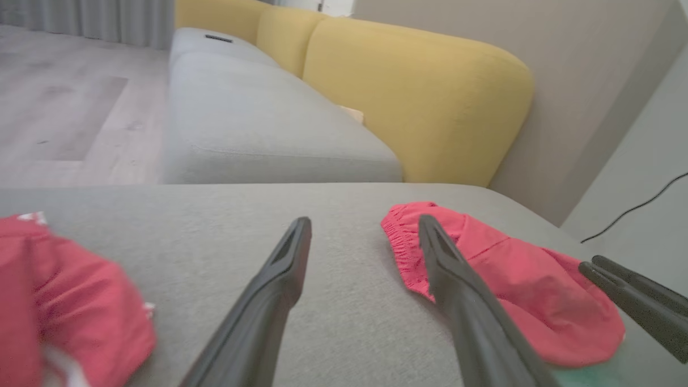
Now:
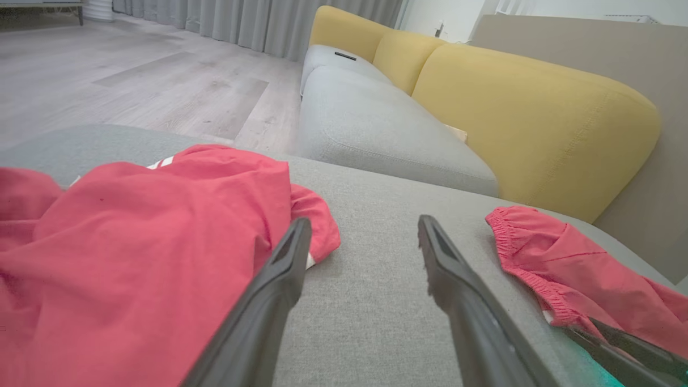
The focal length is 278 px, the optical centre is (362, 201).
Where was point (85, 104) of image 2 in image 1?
out of view
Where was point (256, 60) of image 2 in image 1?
[110, 53]
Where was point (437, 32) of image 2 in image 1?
[319, 6]
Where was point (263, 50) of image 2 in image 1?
[119, 40]
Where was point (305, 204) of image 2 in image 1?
[78, 300]
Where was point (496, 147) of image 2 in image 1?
[392, 124]
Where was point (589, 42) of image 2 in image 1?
[461, 8]
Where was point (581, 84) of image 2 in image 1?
[459, 51]
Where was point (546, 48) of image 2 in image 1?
[424, 17]
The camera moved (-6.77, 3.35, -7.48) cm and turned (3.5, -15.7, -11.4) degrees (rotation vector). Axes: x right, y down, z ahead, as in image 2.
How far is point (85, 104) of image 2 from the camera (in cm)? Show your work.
In image 1: out of view, so can't triangulate
Depth by eye ~ 106.8 cm
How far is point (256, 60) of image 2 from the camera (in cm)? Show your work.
In image 1: (110, 53)
Lens distortion: too large to triangulate
Depth by eye ~ 271.5 cm
